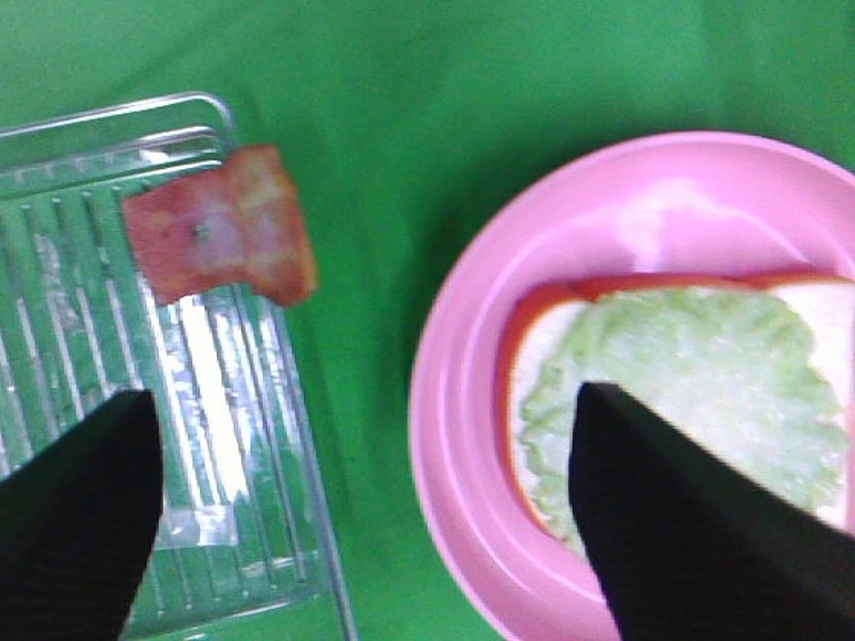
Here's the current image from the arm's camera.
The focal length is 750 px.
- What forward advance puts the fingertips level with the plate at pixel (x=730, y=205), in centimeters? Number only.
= 16.9
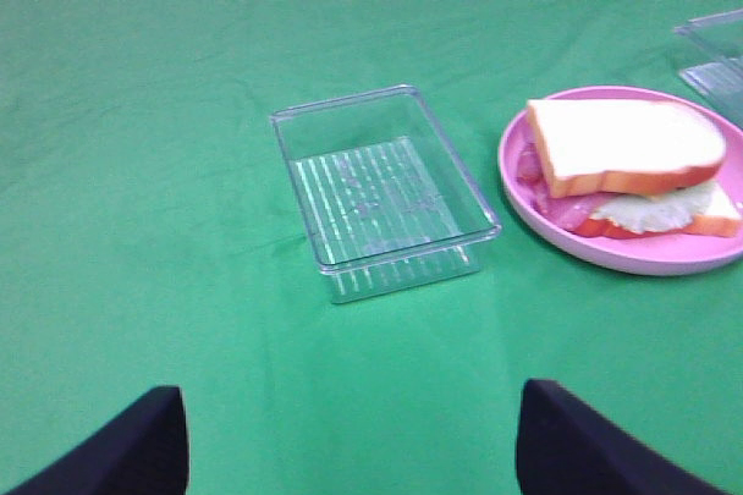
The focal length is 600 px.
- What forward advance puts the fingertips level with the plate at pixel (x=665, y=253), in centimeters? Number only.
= 32.0
